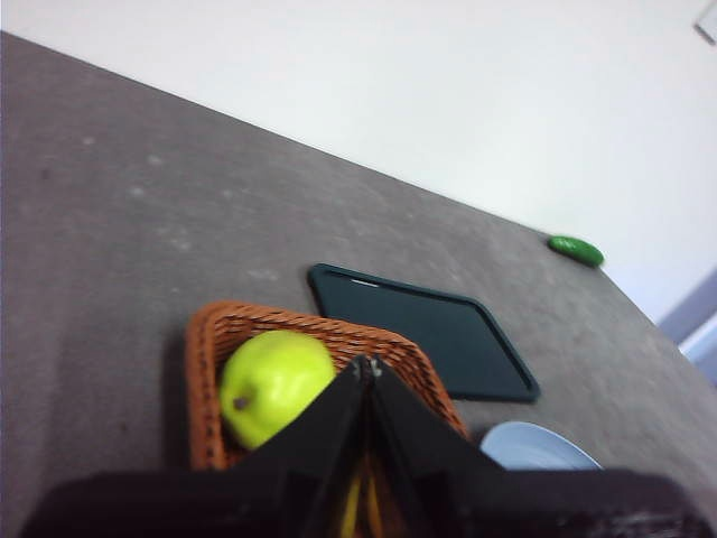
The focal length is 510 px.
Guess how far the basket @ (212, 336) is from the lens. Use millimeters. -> The camera is 310 millimeters from the basket @ (212, 336).
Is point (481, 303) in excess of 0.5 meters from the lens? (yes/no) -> yes
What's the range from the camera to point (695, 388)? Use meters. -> Around 0.881 meters.
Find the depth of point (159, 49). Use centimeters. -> Approximately 66.6 centimeters.
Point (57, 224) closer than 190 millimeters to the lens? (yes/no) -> no
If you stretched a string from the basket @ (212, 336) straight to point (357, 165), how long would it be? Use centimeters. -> About 60.9 centimeters apart.
